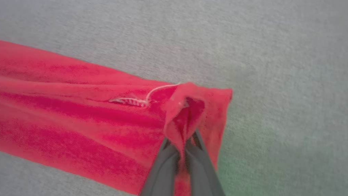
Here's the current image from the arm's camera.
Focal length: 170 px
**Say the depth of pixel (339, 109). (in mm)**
147 millimetres

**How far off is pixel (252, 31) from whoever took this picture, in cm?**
18.4 centimetres

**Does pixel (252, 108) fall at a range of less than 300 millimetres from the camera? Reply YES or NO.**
YES

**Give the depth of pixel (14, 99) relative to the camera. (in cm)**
17.8 centimetres

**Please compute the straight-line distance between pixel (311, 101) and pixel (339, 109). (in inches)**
1.1 inches

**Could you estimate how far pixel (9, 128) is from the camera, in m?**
0.176 metres

